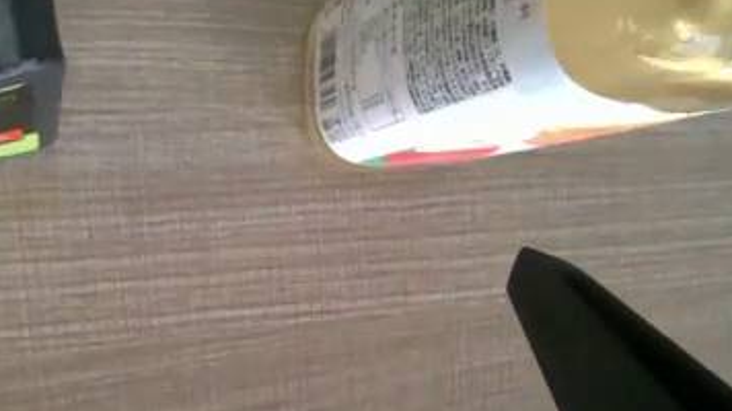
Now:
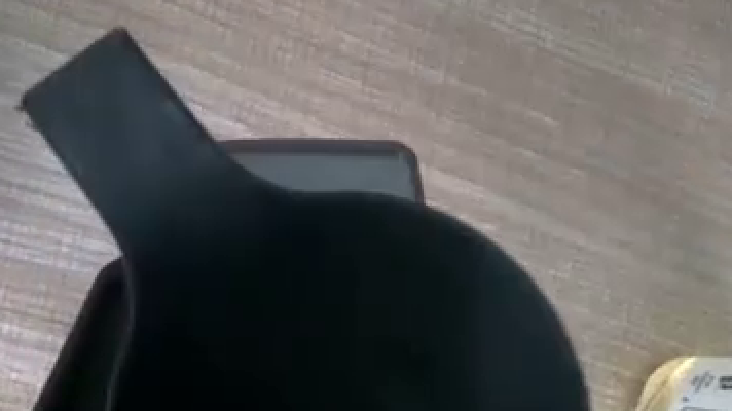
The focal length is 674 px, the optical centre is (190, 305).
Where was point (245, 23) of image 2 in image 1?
out of view
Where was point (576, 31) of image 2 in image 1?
out of view
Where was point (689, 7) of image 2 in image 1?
out of view
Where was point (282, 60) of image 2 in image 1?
out of view
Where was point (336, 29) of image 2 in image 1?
out of view
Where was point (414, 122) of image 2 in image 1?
out of view
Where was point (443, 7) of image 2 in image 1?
out of view
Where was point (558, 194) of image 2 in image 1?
out of view
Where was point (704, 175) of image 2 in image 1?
out of view
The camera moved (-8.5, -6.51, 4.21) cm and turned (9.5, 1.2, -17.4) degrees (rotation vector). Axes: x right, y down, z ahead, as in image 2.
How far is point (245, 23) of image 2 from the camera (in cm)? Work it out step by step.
In image 1: out of view, so can't triangulate
Estimated depth ≈ 18.6 cm
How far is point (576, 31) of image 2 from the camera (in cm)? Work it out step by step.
In image 1: out of view, so can't triangulate
Estimated depth ≈ 20.9 cm
